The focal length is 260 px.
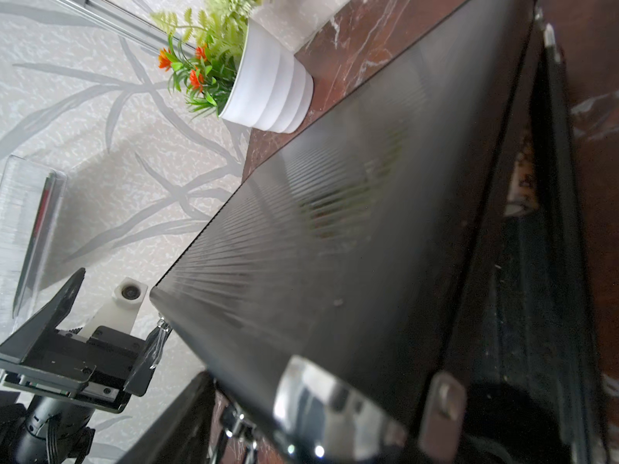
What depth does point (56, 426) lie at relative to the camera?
0.24 metres

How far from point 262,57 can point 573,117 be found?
31.1 cm

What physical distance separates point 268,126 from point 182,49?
0.14 metres

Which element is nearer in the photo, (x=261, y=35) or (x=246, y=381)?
(x=246, y=381)

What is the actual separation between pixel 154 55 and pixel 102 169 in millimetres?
260

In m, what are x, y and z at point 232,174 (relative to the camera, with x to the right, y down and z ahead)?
(-0.204, -0.141, 0.681)

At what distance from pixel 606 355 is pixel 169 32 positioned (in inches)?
17.49

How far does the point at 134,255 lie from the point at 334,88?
1.762ft

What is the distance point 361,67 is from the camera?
1.019 feet

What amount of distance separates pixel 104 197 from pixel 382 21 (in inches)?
23.27

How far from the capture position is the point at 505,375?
143mm

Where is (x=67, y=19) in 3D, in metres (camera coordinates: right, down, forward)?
(-0.461, -0.379, 0.482)

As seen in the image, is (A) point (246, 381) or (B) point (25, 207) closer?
(A) point (246, 381)

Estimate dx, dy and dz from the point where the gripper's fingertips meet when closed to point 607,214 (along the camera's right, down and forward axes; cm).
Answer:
(14.8, -5.9, 3.8)

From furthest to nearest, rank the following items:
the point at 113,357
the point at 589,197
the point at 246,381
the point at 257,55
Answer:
the point at 257,55, the point at 113,357, the point at 589,197, the point at 246,381

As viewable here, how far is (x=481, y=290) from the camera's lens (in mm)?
64

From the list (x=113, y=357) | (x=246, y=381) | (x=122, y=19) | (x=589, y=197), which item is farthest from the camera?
(x=122, y=19)

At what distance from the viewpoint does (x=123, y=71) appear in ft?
1.76

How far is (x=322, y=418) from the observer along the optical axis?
0.05 meters

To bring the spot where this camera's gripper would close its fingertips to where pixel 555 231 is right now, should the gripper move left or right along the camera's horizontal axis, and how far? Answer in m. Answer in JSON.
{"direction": "right", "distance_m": 0.118}

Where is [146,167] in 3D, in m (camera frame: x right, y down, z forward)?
(-0.367, -0.135, 0.575)

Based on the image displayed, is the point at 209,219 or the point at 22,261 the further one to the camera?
the point at 209,219

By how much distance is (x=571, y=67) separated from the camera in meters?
0.15

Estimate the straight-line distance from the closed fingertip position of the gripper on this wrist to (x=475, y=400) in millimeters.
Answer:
117

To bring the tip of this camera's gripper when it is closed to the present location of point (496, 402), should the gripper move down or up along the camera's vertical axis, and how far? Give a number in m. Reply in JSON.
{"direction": "down", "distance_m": 0.034}

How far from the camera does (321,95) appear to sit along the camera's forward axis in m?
0.38

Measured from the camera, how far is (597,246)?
13.4 cm
